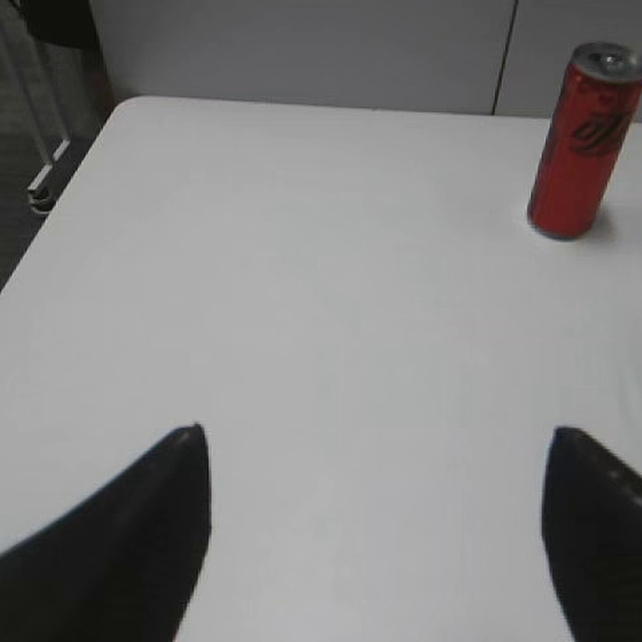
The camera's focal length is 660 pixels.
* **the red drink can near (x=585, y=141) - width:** 5.3 cm
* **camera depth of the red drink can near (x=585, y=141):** 47.6 cm
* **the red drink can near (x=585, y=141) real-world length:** 14.8 cm
